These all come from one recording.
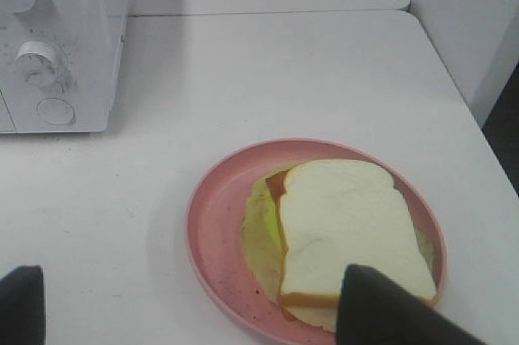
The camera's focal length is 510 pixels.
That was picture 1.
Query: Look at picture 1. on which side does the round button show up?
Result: left
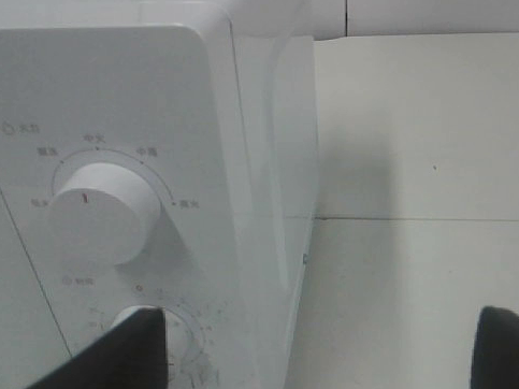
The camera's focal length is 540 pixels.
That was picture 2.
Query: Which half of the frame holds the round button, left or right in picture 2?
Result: left
